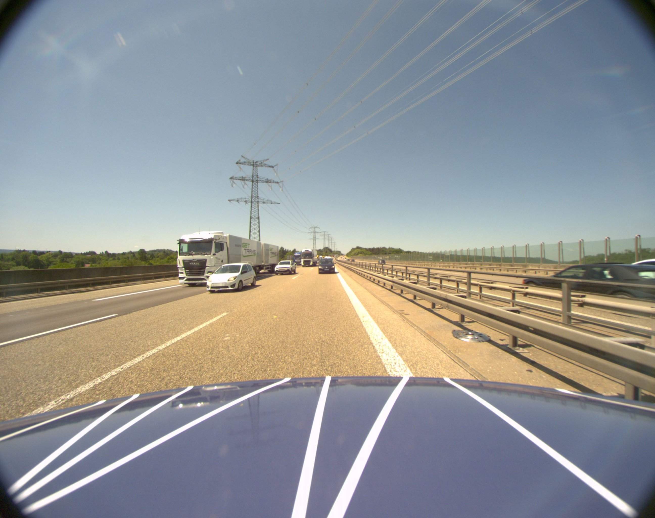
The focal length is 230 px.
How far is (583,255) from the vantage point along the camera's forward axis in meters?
22.2

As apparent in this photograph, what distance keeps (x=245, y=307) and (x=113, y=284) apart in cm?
1617

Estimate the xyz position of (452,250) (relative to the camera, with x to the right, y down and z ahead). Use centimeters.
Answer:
(2480, -229, 4614)

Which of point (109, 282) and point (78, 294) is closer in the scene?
point (78, 294)

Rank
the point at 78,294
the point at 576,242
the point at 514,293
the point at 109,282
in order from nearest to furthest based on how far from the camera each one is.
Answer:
the point at 514,293
the point at 78,294
the point at 109,282
the point at 576,242

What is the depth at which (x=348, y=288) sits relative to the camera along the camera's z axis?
40.3 ft

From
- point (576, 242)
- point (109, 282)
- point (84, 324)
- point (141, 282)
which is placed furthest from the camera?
point (576, 242)

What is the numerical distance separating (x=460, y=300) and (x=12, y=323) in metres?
14.5

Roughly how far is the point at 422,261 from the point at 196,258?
183 ft

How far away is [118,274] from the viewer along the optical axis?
58.7 ft

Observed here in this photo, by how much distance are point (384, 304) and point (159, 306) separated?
338 inches

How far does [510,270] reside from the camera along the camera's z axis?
101ft

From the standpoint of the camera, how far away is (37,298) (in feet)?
38.6

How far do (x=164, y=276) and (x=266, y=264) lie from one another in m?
9.81

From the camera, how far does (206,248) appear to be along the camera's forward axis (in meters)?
16.9

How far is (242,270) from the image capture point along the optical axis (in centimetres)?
1284

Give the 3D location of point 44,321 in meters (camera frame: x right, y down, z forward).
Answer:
(-8.85, 1.87, 7.17)

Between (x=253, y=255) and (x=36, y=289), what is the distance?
42.6 feet

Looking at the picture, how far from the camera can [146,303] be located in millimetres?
9946

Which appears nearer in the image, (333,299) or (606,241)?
(333,299)

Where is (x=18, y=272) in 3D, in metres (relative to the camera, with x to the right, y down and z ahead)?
(-16.43, 0.59, 12.17)

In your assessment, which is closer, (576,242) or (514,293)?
(514,293)

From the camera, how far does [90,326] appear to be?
21.9 feet
